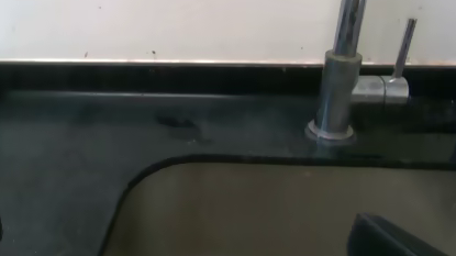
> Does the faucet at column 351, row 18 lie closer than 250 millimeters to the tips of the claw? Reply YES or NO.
NO
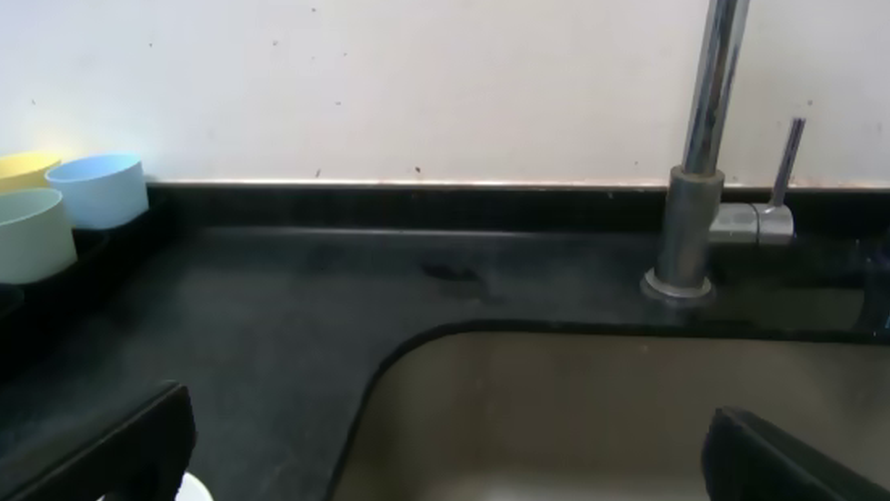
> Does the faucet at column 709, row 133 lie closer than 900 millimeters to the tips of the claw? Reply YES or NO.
YES
